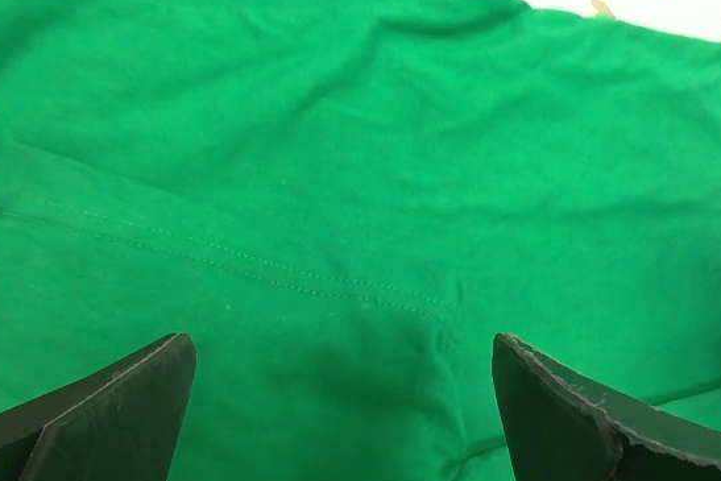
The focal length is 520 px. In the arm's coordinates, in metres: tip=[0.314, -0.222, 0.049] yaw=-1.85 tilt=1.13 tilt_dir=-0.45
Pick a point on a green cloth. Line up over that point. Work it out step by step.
Green cloth: pixel (332, 162)
Spot straight below the gripper: (316, 354)
Offset right in the image ~ 0.006 m
Offset up in the image ~ 0.073 m
Image right, in the arm's axes = (cos(yaw), sin(yaw)) = (cos(-1.85), sin(-1.85)) = (-0.276, -0.961)
Image up, in the arm's axes = (-sin(yaw), cos(yaw)) = (0.961, -0.276)
Move = offset right * image right + offset up * image up = 0.006 * (-0.276, -0.961) + 0.073 * (0.961, -0.276) = (0.068, -0.026) m
Goal = tip + move = (0.314, -0.222) + (0.068, -0.026) = (0.382, -0.248) m
Distance to move = sqrt(0.068**2 + (-0.026)**2) = 0.073 m
Lined up already (within 0.02 m)? 0.073 >= 0.02, so no
